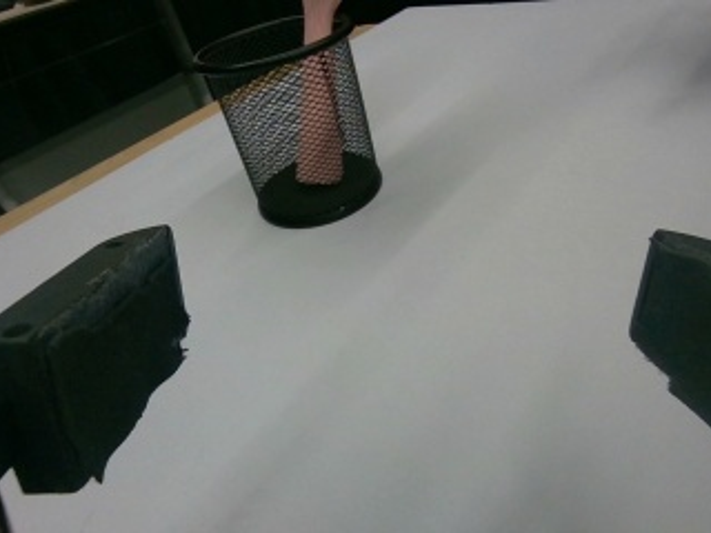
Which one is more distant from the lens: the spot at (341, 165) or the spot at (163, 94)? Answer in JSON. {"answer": "spot at (163, 94)"}
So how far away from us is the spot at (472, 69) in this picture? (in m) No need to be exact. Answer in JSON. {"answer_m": 0.44}
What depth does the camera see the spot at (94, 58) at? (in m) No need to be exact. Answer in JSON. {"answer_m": 1.65}
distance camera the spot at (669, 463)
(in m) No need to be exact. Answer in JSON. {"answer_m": 0.14}
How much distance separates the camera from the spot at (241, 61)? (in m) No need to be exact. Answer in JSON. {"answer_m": 0.29}
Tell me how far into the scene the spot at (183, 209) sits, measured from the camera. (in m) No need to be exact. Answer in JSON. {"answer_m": 0.35}
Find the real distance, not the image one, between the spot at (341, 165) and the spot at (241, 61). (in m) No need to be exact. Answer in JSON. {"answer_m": 0.09}
